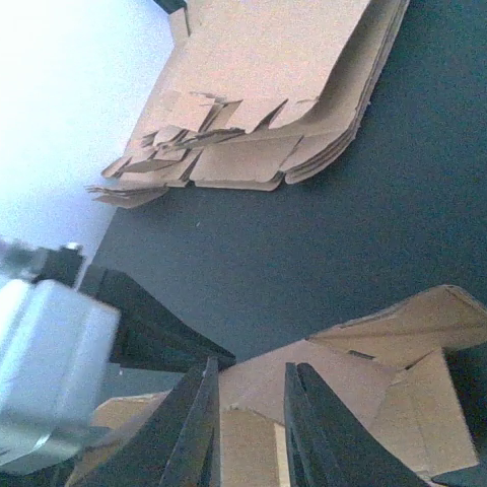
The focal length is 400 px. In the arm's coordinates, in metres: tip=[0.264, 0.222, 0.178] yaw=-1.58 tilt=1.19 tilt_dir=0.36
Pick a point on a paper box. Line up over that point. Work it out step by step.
Paper box: pixel (417, 393)
Where the gripper would land: (464, 444)
Gap right in the image ≈ -0.022 m
Gap up in the image ≈ 0.030 m
Image right, in the arm's axes = (cos(yaw), sin(yaw)) = (cos(-1.58), sin(-1.58)) = (-0.009, -1.000)
Image up, in the arm's axes = (-sin(yaw), cos(yaw)) = (1.000, -0.009)
Move = gap right × image right + gap up × image up = -0.022 × (-0.009, -1.000) + 0.030 × (1.000, -0.009) = (0.030, 0.022) m
Target = tip + move = (0.264, 0.222) + (0.030, 0.022) = (0.294, 0.244) m
Distance to move = √(0.030² + 0.022²) = 0.037 m
Lined up to begin with (within 0.02 m)? 0.037 ≥ 0.02, so no
